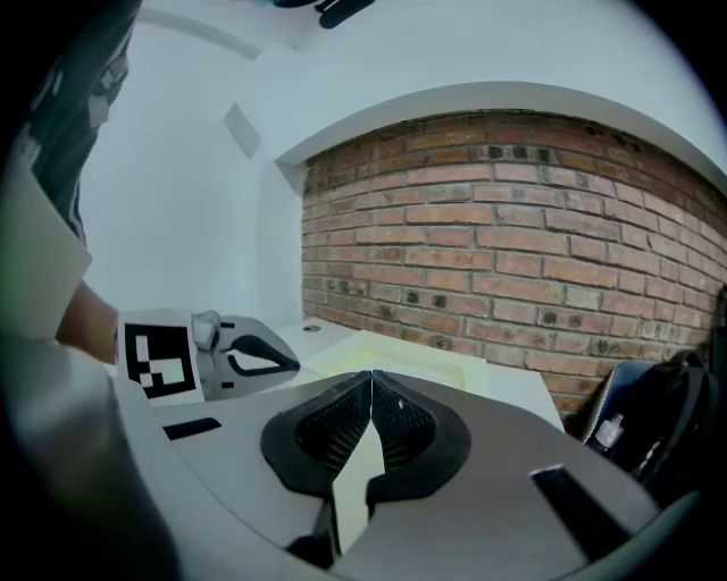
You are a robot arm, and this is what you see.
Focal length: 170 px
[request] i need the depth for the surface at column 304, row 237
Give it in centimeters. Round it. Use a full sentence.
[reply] The surface at column 304, row 237 sits 70 cm from the camera.
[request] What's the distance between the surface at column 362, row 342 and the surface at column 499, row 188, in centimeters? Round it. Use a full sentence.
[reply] A straight line from the surface at column 362, row 342 to the surface at column 499, row 188 would be 52 cm long.
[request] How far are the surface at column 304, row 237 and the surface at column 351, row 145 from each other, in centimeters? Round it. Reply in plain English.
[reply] Straight-line distance, the surface at column 304, row 237 to the surface at column 351, row 145: 41 cm.
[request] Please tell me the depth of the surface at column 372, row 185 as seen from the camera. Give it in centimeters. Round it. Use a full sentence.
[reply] The camera sees the surface at column 372, row 185 at a depth of 51 cm.
